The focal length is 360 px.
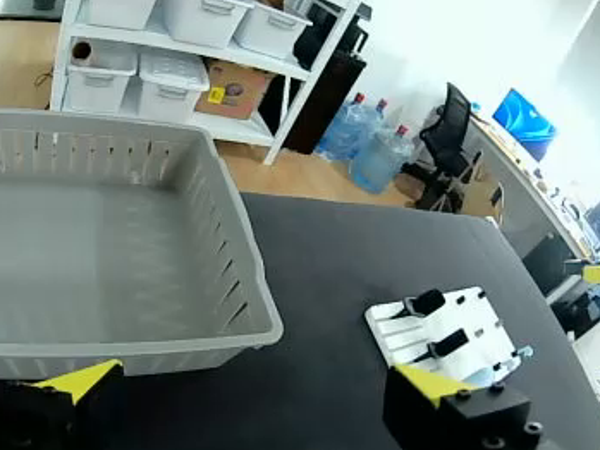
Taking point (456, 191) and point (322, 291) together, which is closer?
point (322, 291)

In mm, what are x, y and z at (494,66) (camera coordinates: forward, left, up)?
(2585, -1710, 1356)

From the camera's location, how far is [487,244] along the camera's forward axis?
759mm

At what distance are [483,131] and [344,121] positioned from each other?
112.5 cm

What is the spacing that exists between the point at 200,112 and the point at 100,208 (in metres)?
1.542

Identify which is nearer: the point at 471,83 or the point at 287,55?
the point at 287,55

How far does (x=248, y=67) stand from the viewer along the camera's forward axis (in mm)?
1622

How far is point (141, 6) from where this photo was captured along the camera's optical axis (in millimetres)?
1081

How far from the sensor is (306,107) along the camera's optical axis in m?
2.010

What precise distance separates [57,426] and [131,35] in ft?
4.753

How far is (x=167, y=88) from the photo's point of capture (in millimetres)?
1394

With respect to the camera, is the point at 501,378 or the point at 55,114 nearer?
the point at 55,114

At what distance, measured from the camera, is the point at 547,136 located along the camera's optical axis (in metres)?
2.341

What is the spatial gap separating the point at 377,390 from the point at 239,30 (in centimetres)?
157.6

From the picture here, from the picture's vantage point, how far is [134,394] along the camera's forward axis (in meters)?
0.227

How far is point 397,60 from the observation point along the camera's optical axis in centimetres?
230.0

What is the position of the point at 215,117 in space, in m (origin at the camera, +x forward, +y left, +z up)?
(1.782, 0.426, 0.560)

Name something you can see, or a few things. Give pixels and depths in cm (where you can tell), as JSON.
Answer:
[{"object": "grey basket", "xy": [48, 122], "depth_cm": 28.2}, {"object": "board", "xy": [470, 330]}]
